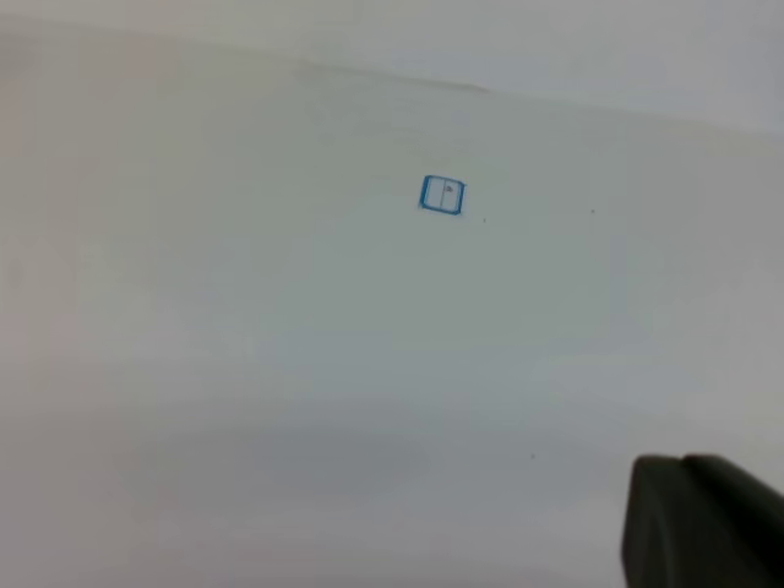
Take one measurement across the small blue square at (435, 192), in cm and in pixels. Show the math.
Physical size ≈ 2.6 cm
Endpoints: (421, 190), (462, 198)
Apparent size = √((462 - 421)² + (198 - 190)²) = 42 px
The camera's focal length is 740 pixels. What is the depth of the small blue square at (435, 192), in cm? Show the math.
Distance from the camera = focal length · physical size / apparent size = 740 · 2.6 / 42 = 45.8 cm
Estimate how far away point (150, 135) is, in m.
0.447
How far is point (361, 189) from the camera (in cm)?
45.3
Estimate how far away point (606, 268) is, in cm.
44.6
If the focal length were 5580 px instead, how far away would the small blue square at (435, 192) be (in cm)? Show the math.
Distance from the camera = focal length · physical size / apparent size = 5580 · 2.6 / 42 = 345.4 cm
